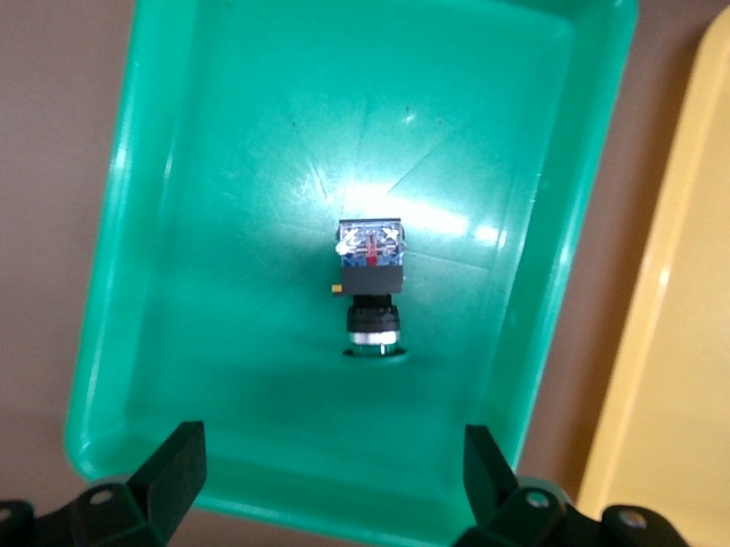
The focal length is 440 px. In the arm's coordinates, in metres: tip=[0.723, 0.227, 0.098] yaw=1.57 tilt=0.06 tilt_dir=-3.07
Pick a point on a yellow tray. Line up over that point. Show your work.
Yellow tray: at (659, 455)
Going straight down, the gripper lands at: (349, 364)
Offset right in the image ≈ 0.191 m
Offset up in the image ≈ -0.059 m
Image right, in the arm's axes = (cos(yaw), sin(yaw)) = (cos(1.57), sin(1.57)) = (0.001, 1.000)
Image up, in the arm's axes = (-sin(yaw), cos(yaw)) = (-1.000, 0.001)
Move = offset right × image right + offset up × image up = 0.191 × (0.001, 1.000) + (-0.059) × (-1.000, 0.001) = (0.059, 0.191) m
New position = tip + move = (0.723, 0.227) + (0.059, 0.191) = (0.782, 0.418) m
Length of the move = √(0.059² + 0.191²) = 0.200 m
Lined up to begin with (within 0.02 m)? 0.200 ≥ 0.02, so no
